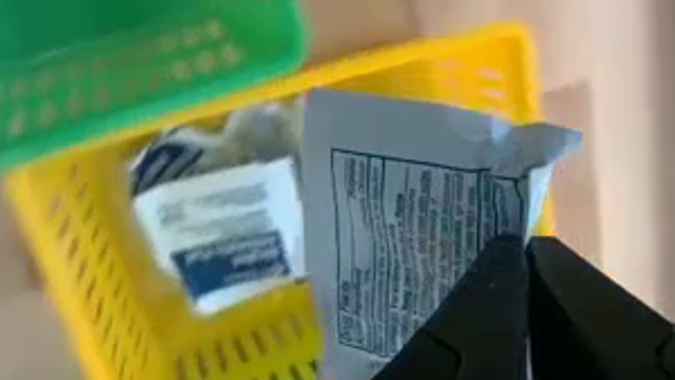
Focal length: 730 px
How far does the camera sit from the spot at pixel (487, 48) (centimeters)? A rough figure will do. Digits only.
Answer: 24
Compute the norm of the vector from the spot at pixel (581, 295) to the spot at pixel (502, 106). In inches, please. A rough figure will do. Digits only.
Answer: 7
